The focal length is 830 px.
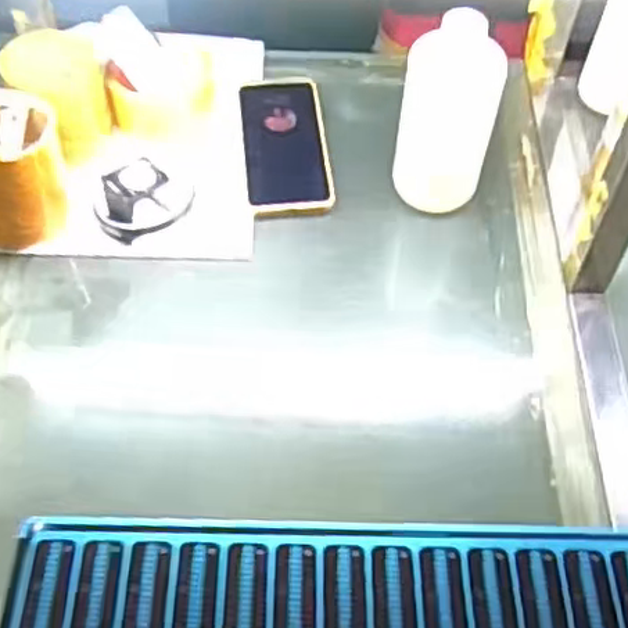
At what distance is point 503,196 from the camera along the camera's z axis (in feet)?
2.43

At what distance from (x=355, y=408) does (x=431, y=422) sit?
0.06 m

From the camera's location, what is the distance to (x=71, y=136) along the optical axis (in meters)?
0.70

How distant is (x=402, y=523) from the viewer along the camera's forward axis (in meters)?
0.57

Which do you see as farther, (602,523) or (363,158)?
(363,158)

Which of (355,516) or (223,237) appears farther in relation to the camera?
(223,237)

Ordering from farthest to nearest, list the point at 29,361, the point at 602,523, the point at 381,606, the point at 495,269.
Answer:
the point at 495,269
the point at 29,361
the point at 602,523
the point at 381,606

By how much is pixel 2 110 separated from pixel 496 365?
0.43 m

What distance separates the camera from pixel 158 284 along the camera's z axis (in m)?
0.68

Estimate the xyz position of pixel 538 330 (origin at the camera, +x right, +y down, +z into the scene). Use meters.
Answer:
(0.175, 0.013, 0.656)

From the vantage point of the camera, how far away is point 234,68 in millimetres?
796

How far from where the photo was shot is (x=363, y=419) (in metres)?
0.62

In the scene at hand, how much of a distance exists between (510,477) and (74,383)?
0.32 metres

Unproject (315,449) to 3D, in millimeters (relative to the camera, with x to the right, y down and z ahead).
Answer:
(1, 99, 610)

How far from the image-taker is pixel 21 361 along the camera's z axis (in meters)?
0.62

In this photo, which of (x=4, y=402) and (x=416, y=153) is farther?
(x=416, y=153)

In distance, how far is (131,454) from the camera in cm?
59.6

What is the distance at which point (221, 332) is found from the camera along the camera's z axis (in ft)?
2.15

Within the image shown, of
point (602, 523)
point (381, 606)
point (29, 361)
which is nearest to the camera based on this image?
point (381, 606)

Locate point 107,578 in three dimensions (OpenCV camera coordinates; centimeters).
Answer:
(-13.1, 16.7, 52.6)

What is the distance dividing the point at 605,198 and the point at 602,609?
283 mm

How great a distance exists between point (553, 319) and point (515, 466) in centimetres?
13.3

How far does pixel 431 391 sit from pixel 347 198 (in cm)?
20.0
